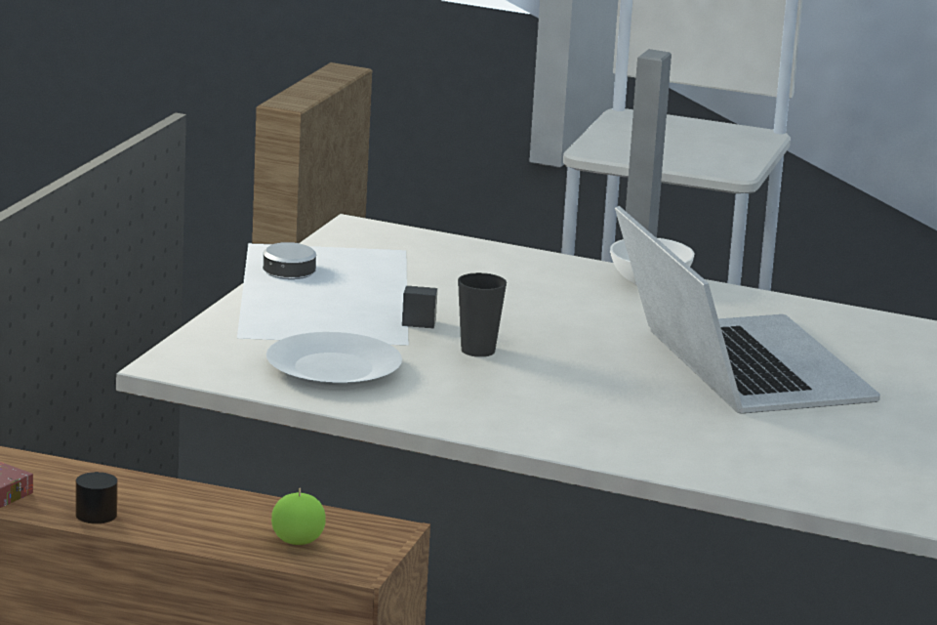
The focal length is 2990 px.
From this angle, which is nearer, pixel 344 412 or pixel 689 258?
pixel 344 412

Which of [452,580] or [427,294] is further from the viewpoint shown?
[452,580]

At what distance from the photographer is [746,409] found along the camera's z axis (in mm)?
4319

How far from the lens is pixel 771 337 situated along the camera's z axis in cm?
458.4

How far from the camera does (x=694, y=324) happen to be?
4353mm

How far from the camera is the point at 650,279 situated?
176.75 inches

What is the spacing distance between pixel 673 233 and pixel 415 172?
0.765 meters

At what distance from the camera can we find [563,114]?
25.979ft

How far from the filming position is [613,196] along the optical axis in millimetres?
6970

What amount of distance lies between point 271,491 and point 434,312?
56.80 inches

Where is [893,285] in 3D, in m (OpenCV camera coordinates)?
(1.032, -0.065, 7.248)

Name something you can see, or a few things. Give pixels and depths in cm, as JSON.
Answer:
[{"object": "laptop", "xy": [754, 344], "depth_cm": 455.0}, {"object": "cup", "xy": [480, 312], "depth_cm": 444.0}]

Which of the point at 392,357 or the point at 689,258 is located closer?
the point at 392,357

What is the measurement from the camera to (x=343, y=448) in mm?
6138

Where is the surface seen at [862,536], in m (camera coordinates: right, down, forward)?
(0.526, 0.299, 3.989)

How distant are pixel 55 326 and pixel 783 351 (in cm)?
117.0

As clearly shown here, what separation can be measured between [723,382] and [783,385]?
0.396 ft

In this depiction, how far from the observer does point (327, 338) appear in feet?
14.660
